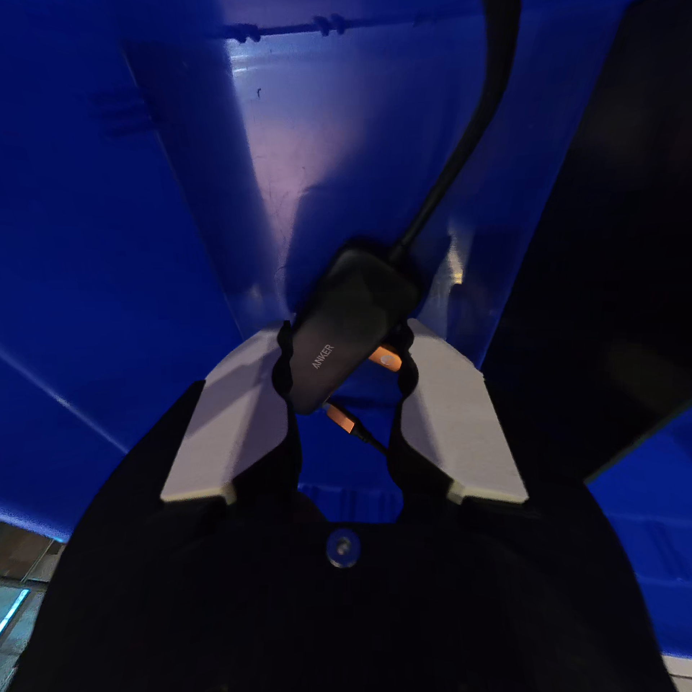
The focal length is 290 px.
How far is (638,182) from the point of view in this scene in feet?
0.20

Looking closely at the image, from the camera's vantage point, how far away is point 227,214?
116 mm

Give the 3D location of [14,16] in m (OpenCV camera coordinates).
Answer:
(-0.072, -0.072, 0.063)

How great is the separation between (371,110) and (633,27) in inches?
2.42

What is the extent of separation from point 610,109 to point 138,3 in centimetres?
12.5

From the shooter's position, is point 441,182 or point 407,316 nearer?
point 441,182

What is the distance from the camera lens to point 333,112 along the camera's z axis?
0.09 m

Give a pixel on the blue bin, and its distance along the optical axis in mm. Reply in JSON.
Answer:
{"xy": [112, 262], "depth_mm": 89}

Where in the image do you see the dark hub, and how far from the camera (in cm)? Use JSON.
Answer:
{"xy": [348, 329], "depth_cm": 12.5}

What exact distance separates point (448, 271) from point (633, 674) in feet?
0.37

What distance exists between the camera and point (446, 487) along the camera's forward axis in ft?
0.21

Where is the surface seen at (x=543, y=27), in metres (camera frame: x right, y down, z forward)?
(0.049, -0.080, 0.072)

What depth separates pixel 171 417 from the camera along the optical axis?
7.8 centimetres

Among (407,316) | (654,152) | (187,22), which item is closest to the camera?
(654,152)

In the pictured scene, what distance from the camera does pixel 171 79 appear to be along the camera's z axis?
88 millimetres

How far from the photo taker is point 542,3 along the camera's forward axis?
2.75 inches

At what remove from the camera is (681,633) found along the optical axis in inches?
4.77

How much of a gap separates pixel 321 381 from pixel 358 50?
0.386ft

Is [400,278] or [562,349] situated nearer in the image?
[562,349]
